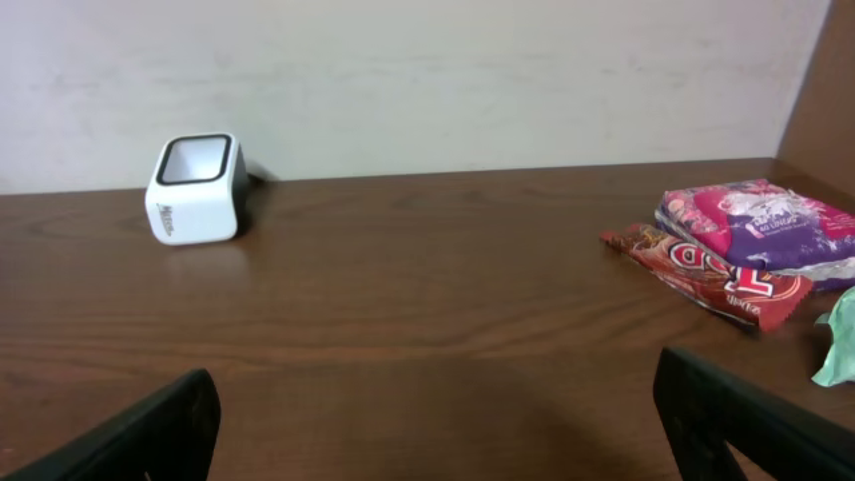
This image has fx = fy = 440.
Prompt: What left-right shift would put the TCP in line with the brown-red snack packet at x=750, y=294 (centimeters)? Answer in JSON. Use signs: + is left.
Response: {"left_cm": -23.6}

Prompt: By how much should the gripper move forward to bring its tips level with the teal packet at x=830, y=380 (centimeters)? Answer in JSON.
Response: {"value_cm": 15.3}

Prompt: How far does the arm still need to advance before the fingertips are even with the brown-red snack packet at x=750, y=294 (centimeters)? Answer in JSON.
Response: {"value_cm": 19.7}

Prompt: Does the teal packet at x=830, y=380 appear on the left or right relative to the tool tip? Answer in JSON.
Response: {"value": "right"}

